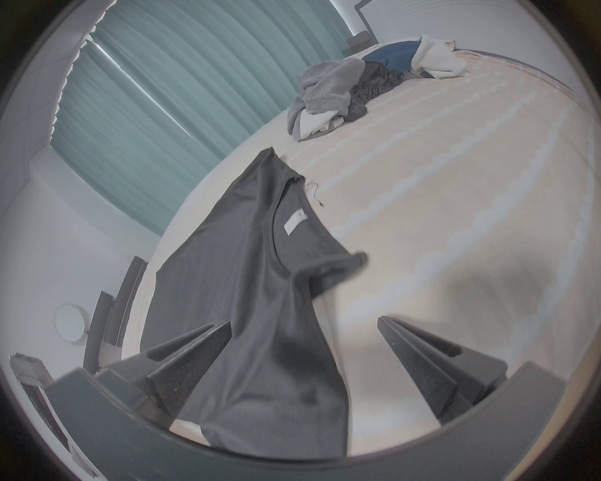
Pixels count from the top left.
the point at (445, 223) depth	9.8 cm
the point at (220, 297) minus the point at (409, 292) depth	10.5 cm
the point at (380, 188) camera depth	15.3 cm
measured depth of the point at (242, 233)	24.9 cm
estimated depth of the point at (246, 306)	16.2 cm
d(the point at (220, 297), the point at (253, 179))	23.8 cm
range to the point at (253, 179)	31.9 cm
d(the point at (380, 188), the point at (445, 223))	7.4 cm
